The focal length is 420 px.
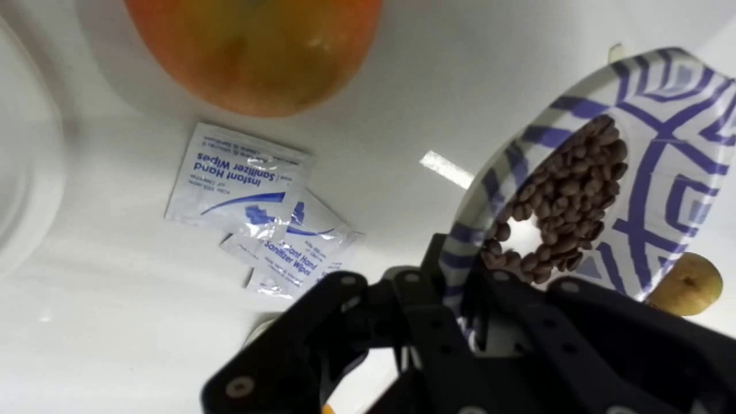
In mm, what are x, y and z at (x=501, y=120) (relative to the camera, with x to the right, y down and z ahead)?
(76, -52, 244)

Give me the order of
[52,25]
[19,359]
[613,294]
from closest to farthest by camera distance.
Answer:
[613,294], [52,25], [19,359]

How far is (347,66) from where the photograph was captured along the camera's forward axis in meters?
0.13

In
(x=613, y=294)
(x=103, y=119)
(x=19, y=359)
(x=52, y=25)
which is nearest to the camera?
(x=613, y=294)

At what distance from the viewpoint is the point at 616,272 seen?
205 millimetres

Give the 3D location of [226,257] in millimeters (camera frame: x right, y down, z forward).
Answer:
(-73, 24, 215)

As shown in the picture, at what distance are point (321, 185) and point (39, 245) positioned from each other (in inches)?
4.82

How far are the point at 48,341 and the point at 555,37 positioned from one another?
0.979 feet

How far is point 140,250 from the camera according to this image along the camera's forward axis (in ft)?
0.64

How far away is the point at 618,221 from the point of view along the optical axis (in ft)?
0.66

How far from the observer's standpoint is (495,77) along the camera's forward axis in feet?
0.74

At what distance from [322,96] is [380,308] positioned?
0.07 m

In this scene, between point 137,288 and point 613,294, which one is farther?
point 137,288

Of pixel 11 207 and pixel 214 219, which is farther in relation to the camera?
pixel 214 219

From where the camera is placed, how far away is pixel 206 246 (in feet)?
0.68

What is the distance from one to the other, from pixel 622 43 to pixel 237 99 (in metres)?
0.24

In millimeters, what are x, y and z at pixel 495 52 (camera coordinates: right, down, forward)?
(64, -81, 218)

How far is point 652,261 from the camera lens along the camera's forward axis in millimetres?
196

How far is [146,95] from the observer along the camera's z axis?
16.2 centimetres

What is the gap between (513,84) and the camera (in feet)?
0.77

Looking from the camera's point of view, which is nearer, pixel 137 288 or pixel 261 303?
pixel 137 288

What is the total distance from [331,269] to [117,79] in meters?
0.14

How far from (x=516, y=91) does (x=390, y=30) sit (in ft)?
0.29
